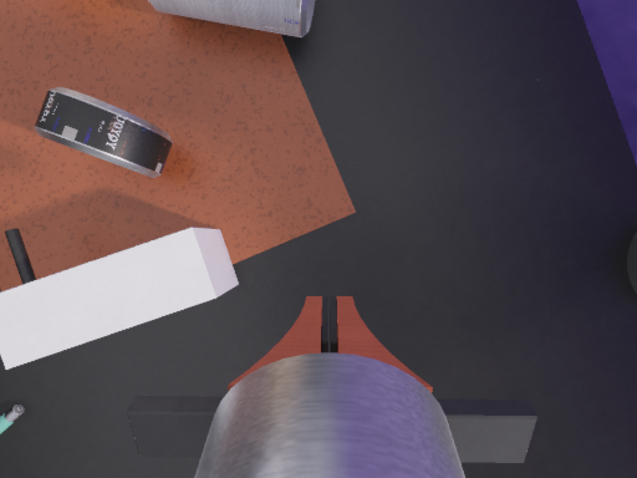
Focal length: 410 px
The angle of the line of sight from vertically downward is 0°.
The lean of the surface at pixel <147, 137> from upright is 29°.
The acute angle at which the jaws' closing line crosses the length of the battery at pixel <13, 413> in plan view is 41°.
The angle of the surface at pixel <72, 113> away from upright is 87°.
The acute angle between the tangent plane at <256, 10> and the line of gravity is 25°.
